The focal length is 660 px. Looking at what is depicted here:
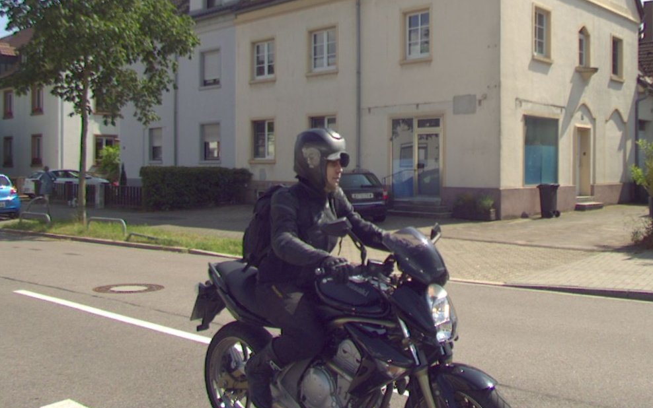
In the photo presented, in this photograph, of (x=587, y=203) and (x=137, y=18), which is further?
(x=587, y=203)

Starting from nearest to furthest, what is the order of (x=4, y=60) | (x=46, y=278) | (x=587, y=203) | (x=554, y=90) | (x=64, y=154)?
(x=46, y=278) → (x=554, y=90) → (x=587, y=203) → (x=64, y=154) → (x=4, y=60)

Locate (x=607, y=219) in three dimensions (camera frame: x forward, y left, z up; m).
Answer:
(18.46, -8.01, -0.43)

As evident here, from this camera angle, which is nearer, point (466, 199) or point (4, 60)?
point (466, 199)

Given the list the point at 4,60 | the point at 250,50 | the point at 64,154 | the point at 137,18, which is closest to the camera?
the point at 137,18

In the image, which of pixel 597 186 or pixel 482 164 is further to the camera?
pixel 597 186

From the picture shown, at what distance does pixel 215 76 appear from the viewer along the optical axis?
27205mm

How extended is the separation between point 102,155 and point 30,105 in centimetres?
782

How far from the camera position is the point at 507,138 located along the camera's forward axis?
17960 millimetres

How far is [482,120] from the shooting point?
1806cm

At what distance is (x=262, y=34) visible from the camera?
24727 mm

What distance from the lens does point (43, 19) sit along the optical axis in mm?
16898

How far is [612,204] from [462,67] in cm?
876

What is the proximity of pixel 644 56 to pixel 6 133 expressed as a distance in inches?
1493

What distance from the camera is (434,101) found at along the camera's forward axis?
19.2 meters

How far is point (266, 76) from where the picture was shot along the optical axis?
982 inches

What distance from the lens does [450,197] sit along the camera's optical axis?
18874mm

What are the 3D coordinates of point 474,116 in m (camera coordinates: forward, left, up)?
(18.23, -4.18, 2.40)

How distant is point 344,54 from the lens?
71.3 feet

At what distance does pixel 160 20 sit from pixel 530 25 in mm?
10421

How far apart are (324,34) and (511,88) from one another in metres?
7.39

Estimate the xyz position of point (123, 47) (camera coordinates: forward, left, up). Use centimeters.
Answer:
(1581, 481, 366)

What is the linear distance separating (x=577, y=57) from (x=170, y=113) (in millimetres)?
17362
